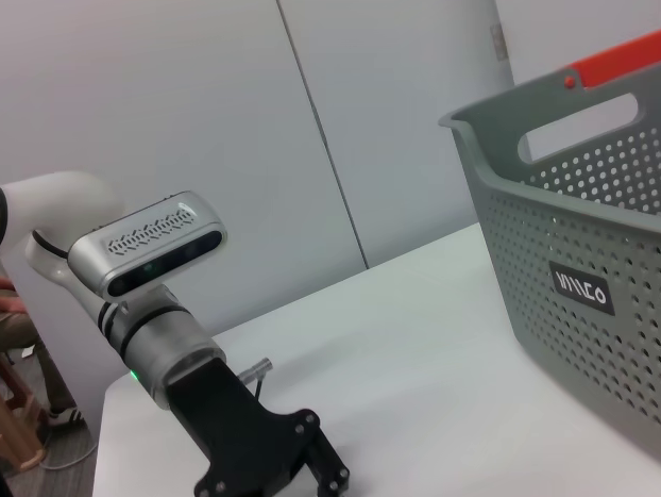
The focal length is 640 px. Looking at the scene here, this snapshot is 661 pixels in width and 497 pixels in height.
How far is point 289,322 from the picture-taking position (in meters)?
0.76

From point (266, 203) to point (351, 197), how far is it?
11.3 centimetres

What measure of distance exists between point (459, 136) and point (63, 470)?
235.2 cm

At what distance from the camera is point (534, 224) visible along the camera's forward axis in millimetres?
390

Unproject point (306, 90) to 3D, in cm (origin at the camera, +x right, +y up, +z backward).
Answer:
(-3.0, 19.6, -80.2)

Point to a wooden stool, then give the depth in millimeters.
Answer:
[7, 415], 2420 millimeters

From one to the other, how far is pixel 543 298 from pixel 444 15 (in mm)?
511

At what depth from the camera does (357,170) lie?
84.3 cm

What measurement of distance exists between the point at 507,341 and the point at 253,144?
40.9 cm

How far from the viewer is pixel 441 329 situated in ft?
2.00

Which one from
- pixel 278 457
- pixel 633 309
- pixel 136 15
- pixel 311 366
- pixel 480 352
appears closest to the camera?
pixel 633 309

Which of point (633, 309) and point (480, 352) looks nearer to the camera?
point (633, 309)

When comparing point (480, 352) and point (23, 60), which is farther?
point (23, 60)

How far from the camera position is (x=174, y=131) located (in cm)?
77.4

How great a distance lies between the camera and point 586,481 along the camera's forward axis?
374 millimetres

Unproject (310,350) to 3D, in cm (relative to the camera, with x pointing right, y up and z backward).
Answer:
(-2.0, -10.6, -66.9)

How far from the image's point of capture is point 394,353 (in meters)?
0.60

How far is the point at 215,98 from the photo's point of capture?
776 mm
